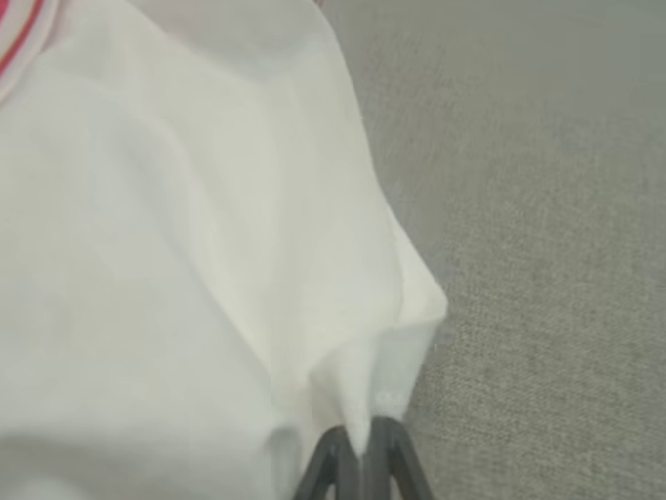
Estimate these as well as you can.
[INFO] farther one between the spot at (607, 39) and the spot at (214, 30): spot at (607, 39)
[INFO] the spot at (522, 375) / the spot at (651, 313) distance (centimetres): 4.4
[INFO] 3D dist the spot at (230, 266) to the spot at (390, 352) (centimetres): 3.1
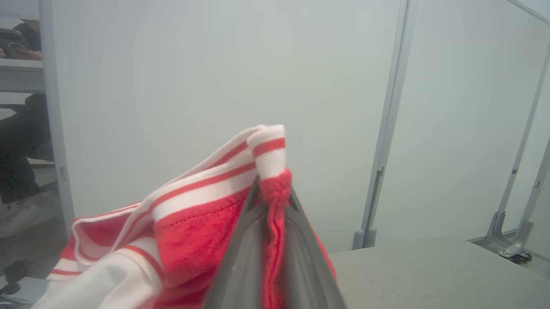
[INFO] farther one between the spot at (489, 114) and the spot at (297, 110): spot at (489, 114)
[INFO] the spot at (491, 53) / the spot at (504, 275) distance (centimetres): 87.1
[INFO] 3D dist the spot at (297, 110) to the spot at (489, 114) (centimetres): 92.2
